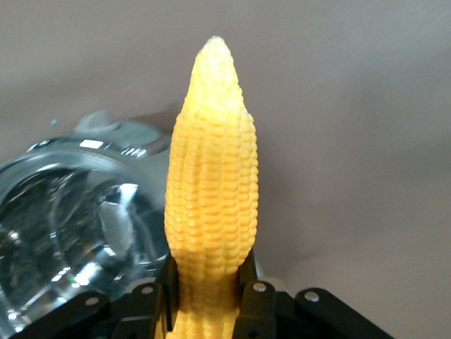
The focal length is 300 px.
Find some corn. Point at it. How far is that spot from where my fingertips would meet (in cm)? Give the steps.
Where the fingertips would meet: pixel (211, 262), depth ≈ 16.4 cm
Corn: pixel (212, 183), depth ≈ 13.2 cm
Ahead = object depth - fingertip depth = 13.2 - 16.4 = -3.2 cm
Right of the fingertips ≈ 0.3 cm
Down from the fingertips ≈ -4.7 cm
Total distance = sqrt(ahead^2 + right^2 + down^2) = sqrt((-3.2)^2 + 0.3^2 + (-4.7)^2) = 5.7 cm
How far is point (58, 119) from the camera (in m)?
0.381
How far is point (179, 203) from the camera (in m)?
0.135
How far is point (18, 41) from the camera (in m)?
0.368
